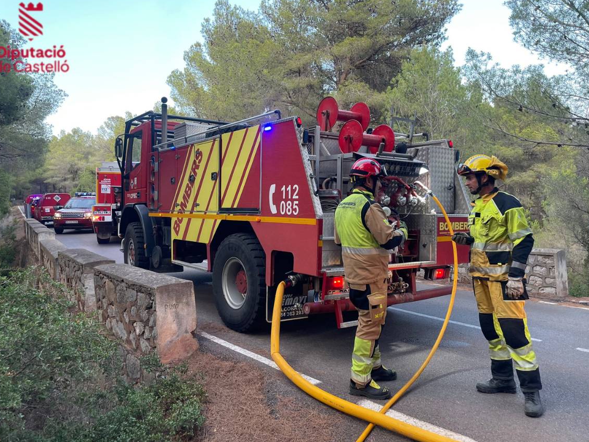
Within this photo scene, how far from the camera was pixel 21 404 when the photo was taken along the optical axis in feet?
7.77

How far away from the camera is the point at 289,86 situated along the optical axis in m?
17.9

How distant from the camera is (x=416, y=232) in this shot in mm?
5364

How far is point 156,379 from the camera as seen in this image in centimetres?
384

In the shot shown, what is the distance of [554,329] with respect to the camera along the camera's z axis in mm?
6040

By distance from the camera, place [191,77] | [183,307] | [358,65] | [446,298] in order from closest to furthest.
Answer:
[183,307]
[446,298]
[358,65]
[191,77]

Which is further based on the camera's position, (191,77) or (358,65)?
(191,77)

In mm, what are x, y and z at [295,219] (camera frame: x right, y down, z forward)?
(5, -18, 4680)

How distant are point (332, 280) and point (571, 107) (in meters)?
8.43

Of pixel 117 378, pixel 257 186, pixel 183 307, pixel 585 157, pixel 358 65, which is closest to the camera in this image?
pixel 117 378

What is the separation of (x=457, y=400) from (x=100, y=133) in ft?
255

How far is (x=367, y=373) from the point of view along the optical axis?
145 inches

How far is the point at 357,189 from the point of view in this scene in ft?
12.8

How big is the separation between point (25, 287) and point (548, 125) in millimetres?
10574

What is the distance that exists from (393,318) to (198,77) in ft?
70.0

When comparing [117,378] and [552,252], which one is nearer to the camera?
[117,378]

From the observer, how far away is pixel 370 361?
12.1 feet

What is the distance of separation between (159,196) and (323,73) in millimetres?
12907

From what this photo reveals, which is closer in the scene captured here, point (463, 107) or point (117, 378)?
point (117, 378)

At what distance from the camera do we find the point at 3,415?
7.37 feet

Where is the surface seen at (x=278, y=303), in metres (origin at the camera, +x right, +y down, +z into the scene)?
(-0.15, 0.82, 4.66)

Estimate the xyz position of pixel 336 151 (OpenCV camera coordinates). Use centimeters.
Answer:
(52, -87, 589)

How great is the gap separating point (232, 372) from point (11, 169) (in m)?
19.8
